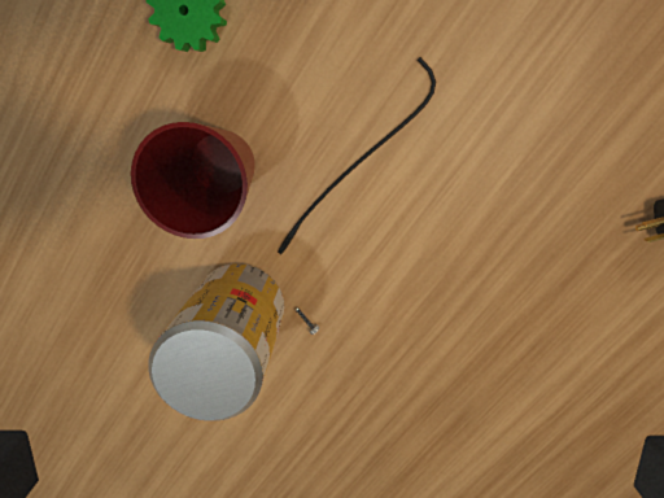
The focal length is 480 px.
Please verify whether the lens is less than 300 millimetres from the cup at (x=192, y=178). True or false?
false
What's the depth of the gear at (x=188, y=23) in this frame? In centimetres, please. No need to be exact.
approx. 33 centimetres
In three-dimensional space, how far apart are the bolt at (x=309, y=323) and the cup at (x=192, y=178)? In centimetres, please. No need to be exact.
approx. 15 centimetres
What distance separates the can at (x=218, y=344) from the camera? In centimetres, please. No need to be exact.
approx. 30 centimetres
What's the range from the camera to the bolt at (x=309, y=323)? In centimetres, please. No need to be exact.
approx. 41 centimetres
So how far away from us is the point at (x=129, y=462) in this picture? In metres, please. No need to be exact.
approx. 0.47 metres
